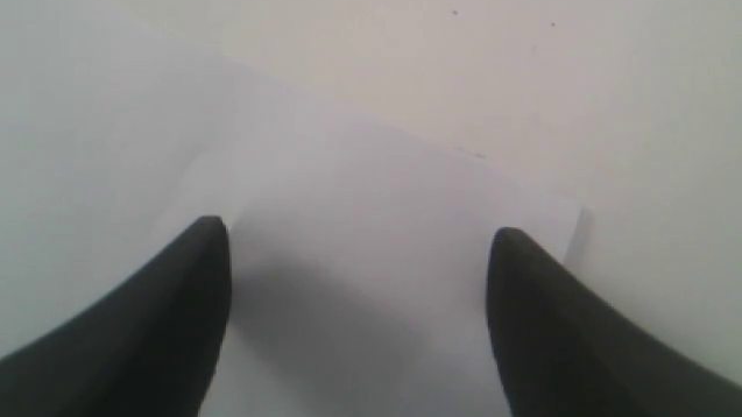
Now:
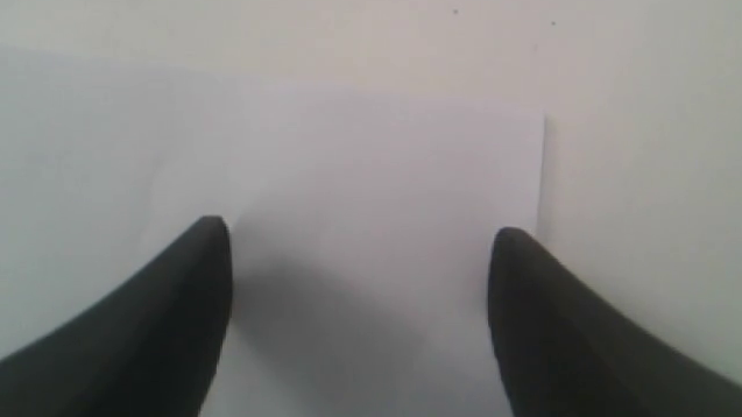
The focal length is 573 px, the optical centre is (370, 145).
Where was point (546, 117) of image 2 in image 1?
[546, 118]
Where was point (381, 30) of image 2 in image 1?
[381, 32]
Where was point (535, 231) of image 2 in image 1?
[534, 232]
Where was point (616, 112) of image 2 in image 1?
[616, 113]
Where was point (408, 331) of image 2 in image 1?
[407, 332]
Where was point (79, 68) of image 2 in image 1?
[81, 69]
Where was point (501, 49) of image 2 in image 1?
[501, 50]
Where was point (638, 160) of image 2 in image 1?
[638, 161]
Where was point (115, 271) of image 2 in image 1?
[116, 272]
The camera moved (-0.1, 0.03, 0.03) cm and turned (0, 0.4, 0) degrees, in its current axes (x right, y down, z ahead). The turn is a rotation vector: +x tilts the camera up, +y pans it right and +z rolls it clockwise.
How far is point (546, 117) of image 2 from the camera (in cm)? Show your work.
Same point in image 1: (546, 118)
Lens distortion: small
Corrected for the turn = (546, 118) rotated by (0, -0.4, 0) degrees = (542, 118)
Parallax in x = 542 - 546 = -4 px, too small to triangulate
Estimated depth ≈ 13.6 cm
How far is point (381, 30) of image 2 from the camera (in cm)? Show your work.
Same point in image 1: (381, 32)
Lens distortion: small
Corrected for the turn = (381, 32) rotated by (0, -0.4, 0) degrees = (377, 32)
Parallax in x = 377 - 381 = -4 px, too small to triangulate
Estimated depth ≈ 13.8 cm
